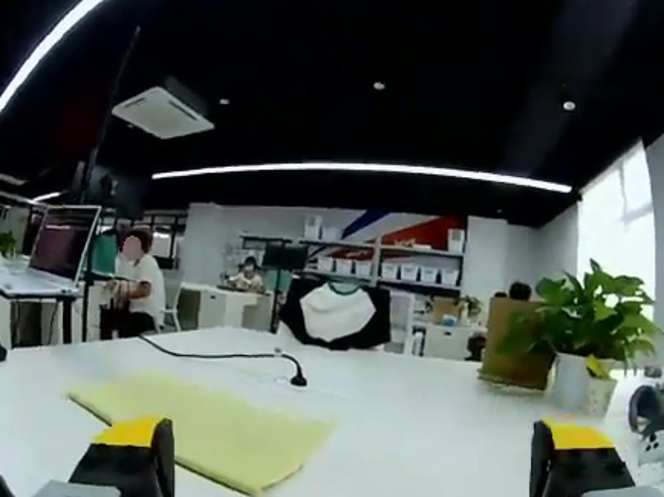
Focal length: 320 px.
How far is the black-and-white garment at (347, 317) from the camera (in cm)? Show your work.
Physical size: about 45.6 cm
Edges: (283, 308), (389, 323)
Apparent size = sqrt((389 - 283)^2 + (323 - 308)^2) = 107 px
Depth = focal length * physical size / apparent size = 320 * 45.6 / 107 = 136.4 cm
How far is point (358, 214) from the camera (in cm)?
563.7
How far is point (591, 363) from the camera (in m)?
0.560
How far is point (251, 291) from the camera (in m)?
4.746
